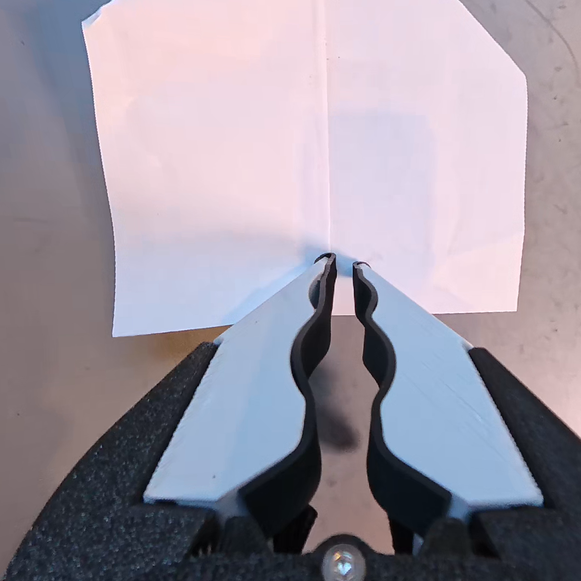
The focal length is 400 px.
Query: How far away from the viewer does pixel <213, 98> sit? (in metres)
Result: Approximately 0.154 m.
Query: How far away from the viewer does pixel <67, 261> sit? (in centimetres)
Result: Approximately 16.0 cm.
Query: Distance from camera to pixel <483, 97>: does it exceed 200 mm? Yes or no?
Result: No.
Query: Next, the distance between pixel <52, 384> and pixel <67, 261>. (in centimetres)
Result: Approximately 4.6 cm.
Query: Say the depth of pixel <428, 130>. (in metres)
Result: Approximately 0.150 m.
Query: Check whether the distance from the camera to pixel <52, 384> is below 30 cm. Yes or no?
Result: Yes.
